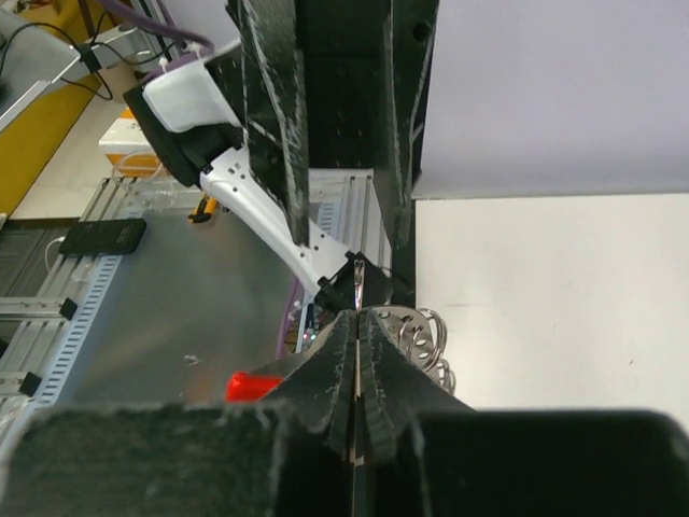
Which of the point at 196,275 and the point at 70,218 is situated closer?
the point at 196,275

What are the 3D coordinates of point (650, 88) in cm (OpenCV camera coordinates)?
(44.1, -24.4, 64.7)

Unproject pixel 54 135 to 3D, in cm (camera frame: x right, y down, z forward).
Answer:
(-141.4, -60.1, 231.1)

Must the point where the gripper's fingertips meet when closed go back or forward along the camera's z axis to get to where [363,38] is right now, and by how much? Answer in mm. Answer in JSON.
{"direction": "forward", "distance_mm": 53}

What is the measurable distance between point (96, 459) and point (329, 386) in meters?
0.056

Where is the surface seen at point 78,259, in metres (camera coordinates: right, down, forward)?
(-0.461, 0.001, 0.819)

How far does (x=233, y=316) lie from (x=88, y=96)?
2387 mm

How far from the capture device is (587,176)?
786 mm

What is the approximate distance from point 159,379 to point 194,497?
2.255 feet

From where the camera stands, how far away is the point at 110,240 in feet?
2.682

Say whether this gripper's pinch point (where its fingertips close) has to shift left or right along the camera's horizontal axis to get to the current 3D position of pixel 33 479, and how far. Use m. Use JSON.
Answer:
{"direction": "left", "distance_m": 0.025}

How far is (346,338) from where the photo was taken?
0.114 meters

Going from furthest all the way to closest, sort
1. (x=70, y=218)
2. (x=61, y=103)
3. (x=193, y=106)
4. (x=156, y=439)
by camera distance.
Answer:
(x=61, y=103) > (x=70, y=218) > (x=193, y=106) > (x=156, y=439)

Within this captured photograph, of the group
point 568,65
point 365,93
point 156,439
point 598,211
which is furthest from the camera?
point 598,211

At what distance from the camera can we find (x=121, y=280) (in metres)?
0.773

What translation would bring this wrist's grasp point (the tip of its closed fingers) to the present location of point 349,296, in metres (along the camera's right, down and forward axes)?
(0.002, 0.028, 0.426)

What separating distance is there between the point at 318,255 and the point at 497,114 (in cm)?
37.4

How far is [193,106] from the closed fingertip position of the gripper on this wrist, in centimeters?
37.7

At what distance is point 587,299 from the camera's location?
631 mm

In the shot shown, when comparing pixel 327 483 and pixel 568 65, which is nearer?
pixel 327 483

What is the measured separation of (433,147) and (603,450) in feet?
2.548

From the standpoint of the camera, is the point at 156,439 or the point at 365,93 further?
the point at 365,93

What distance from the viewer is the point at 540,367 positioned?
583 mm

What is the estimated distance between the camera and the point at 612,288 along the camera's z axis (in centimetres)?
63.7

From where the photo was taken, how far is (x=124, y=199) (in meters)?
0.897

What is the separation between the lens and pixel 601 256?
67.0 centimetres

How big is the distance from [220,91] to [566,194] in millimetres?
667
